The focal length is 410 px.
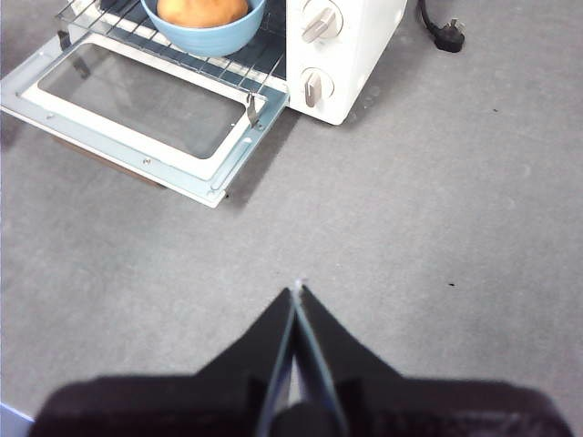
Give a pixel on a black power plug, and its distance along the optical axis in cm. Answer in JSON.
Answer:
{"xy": [447, 34], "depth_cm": 54.9}

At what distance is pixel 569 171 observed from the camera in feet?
1.551

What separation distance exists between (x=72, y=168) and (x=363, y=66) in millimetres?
334

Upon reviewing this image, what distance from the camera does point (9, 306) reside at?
1.253 feet

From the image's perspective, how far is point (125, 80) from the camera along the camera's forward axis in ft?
1.693

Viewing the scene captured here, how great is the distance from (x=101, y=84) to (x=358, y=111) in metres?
0.319

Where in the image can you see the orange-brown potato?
(201, 8)

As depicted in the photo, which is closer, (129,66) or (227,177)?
(227,177)

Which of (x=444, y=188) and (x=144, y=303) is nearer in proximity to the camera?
(x=144, y=303)

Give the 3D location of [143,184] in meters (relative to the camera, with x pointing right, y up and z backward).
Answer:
(-0.169, 0.036, -0.448)

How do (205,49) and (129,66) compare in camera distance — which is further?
(129,66)

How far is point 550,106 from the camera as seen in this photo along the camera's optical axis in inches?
20.39

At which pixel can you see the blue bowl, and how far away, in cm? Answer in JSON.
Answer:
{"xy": [207, 34], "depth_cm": 37.3}

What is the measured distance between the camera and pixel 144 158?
406mm

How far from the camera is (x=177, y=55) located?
48.4 cm

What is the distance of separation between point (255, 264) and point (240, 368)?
33.1 centimetres

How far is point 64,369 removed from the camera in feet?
1.179

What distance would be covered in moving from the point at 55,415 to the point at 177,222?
38.9 cm

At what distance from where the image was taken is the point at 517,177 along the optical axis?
467 millimetres

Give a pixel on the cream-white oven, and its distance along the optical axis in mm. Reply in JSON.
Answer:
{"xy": [359, 45], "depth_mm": 376}

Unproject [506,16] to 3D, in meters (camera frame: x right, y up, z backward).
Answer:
(0.300, 0.289, -0.594)
